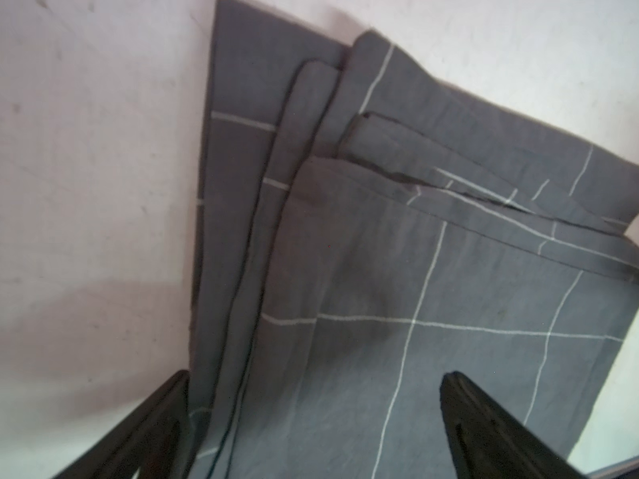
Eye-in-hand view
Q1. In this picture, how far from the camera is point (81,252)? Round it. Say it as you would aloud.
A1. eight centimetres

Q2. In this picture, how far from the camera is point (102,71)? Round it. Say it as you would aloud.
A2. seven centimetres

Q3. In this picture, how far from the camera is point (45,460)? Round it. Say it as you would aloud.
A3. nine centimetres

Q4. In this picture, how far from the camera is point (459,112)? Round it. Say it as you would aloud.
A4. ten centimetres

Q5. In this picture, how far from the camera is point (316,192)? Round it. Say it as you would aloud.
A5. nine centimetres

